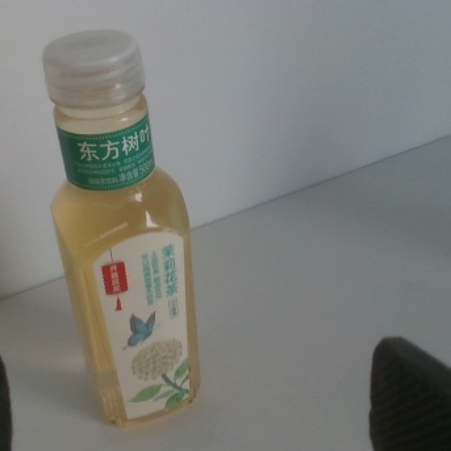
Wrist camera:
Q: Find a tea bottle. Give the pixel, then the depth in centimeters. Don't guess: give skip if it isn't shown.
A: (x=120, y=237), 25.3 centimetres
